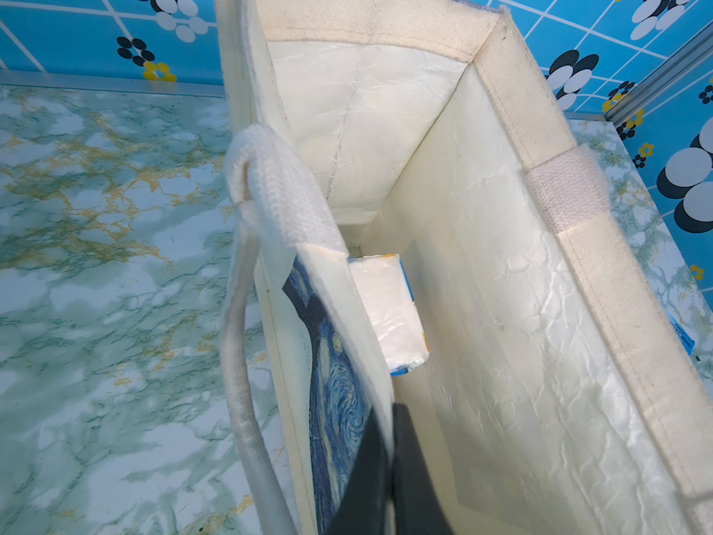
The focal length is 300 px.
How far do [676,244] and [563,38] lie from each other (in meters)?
0.475

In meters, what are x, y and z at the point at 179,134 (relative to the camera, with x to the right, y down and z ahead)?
(-0.227, -0.162, 0.401)

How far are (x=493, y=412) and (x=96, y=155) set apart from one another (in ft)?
1.587

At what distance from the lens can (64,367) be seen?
30.7 centimetres

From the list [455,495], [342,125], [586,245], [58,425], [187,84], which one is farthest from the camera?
[187,84]

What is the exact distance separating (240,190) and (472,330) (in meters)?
0.193

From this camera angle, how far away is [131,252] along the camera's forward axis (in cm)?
34.7

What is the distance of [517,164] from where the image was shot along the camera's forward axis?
0.170m

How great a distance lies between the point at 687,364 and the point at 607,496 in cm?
7.7

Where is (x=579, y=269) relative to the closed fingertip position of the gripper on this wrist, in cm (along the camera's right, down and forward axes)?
(11.4, -4.4, 5.7)

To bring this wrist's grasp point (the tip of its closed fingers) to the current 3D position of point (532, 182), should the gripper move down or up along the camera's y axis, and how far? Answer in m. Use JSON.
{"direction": "up", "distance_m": 0.092}

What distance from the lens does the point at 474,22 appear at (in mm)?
160

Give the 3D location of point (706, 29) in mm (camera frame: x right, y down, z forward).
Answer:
(692, -441, 502)

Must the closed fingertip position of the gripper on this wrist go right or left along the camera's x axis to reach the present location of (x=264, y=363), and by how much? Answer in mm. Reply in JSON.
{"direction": "left", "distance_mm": 108}

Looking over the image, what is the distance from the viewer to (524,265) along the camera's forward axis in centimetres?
17.8

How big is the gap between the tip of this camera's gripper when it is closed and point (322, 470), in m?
0.040

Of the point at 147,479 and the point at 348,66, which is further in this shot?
the point at 147,479

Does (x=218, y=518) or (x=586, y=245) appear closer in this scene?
(x=586, y=245)

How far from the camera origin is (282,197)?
90 mm

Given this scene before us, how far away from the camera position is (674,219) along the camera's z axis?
0.614 metres

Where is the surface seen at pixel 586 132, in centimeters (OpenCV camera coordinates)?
(52.8, -28.9, 62.5)

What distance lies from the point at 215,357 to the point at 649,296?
0.363 m

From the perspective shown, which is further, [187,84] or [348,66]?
[187,84]

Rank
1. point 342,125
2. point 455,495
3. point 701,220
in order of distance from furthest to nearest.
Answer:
point 701,220 → point 455,495 → point 342,125

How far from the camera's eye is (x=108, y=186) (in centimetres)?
36.3

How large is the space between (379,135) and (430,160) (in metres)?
0.044

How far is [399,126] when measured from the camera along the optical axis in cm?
21.8
